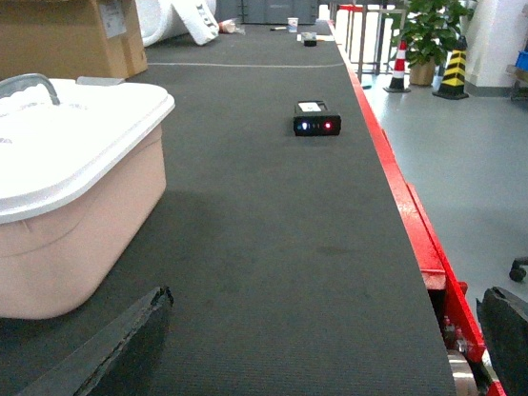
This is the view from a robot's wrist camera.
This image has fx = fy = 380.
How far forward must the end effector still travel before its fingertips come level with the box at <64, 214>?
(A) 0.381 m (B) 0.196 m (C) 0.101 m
B
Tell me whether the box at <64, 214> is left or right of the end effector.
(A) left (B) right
A
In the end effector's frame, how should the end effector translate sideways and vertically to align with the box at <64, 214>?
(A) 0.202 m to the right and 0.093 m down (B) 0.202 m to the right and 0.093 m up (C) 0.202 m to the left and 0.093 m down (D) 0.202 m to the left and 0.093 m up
C
